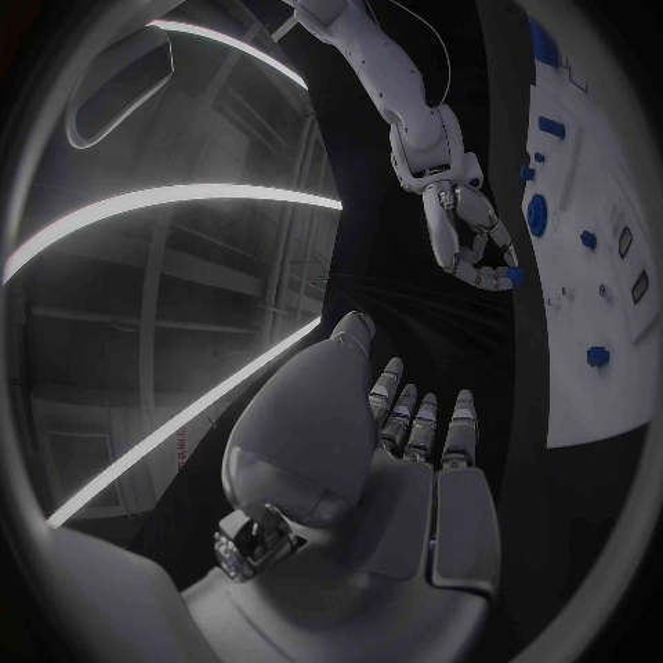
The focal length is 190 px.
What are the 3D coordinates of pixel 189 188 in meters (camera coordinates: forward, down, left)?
(0.959, -0.816, 1.033)

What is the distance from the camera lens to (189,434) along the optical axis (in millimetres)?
1875

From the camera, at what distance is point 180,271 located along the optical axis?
5.245 feet

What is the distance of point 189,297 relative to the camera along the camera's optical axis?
1.90 metres

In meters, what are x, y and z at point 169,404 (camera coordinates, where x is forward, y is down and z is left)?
(1.731, 0.728, 2.052)

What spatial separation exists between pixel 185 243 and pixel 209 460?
6.695 ft

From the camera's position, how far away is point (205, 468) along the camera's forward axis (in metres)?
0.66

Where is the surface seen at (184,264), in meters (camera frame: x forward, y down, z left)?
(1.628, -0.584, 1.648)

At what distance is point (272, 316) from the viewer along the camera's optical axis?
2429mm

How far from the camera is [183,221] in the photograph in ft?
5.35

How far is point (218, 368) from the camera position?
7.763ft

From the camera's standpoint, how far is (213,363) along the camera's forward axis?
2.31 metres

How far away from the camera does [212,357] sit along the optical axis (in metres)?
2.30
